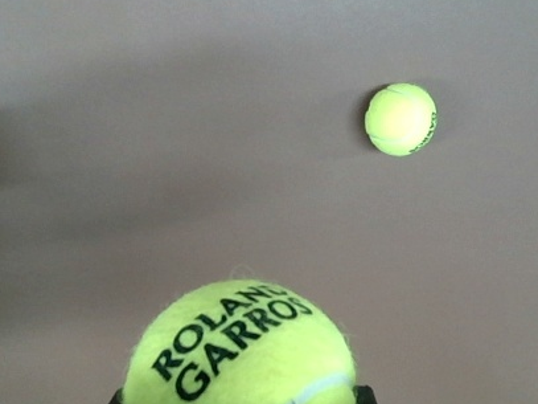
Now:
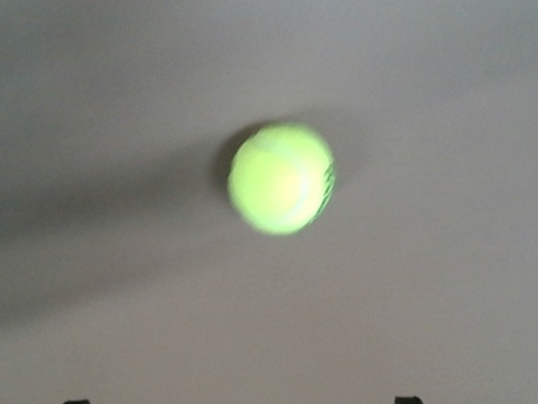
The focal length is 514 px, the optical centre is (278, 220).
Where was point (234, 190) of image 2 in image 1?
[367, 121]
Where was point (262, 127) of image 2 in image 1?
[388, 85]
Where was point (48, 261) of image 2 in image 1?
[232, 163]
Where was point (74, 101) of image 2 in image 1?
[273, 54]
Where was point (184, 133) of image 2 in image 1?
[336, 84]
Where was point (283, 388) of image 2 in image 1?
[373, 301]
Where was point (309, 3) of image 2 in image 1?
[430, 6]
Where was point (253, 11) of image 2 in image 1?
[393, 8]
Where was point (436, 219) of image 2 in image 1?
[506, 176]
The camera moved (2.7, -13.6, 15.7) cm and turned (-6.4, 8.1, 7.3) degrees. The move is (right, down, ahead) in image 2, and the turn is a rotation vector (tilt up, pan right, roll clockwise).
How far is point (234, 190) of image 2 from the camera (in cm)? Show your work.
Same point in image 1: (367, 121)
Lens distortion: small
Without the rotation = (367, 121) rotated by (6.4, -8.1, -7.3) degrees = (278, 55)
Parallax in y = 55 - 190 = -135 px
Pixels from centre = 55 - 220 = -165 px
Depth = (focal length * move down - pixels from centre * move ahead) / parallax = (514 * (-13.6) - (-165) * 15.7) / (-135) = (-6990.4 - (-2590.5)) / (-135) = -4399.9 / (-135) = 32.6 cm
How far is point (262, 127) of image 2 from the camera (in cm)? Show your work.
Same point in image 1: (388, 85)
Lens distortion: small
Without the rotation = (388, 85) rotated by (6.4, -8.1, -7.3) degrees = (295, 16)
Parallax in y = 16 - 127 = -111 px
Pixels from centre = 16 - 220 = -204 px
Depth = (focal length * move down - pixels from centre * move ahead) / parallax = (514 * (-13.6) - (-204) * 15.7) / (-111) = (-6990.4 - (-3202.8)) / (-111) = -3787.6 / (-111) = 34.1 cm
